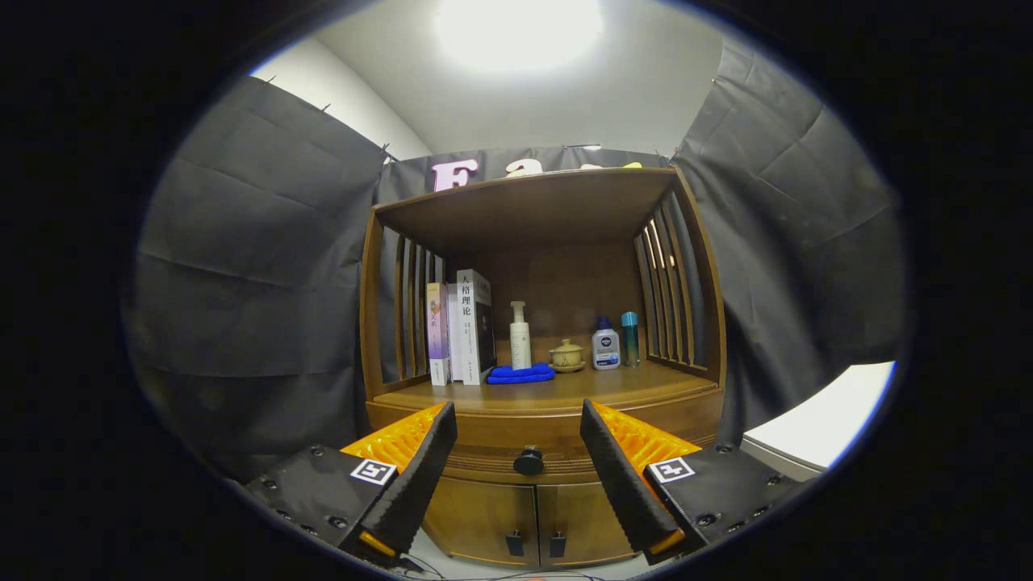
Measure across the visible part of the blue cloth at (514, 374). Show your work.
Actual span ≈ 13.3 cm
Edges: (489, 376), (555, 371)
Span in pixels = √((555 − 489)² + (376 − 371)²) = 66 px
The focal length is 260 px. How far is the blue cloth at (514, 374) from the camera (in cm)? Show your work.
Distance = focal length × actual span / span in pixels = 260 × 13.3 / 66 = 52.4 cm
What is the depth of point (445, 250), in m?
0.673
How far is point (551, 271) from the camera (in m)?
0.704
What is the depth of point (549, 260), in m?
0.710
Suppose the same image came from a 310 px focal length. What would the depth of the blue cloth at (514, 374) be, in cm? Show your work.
Distance = focal length × actual span / span in pixels = 310 × 13.3 / 66 = 62.5 cm
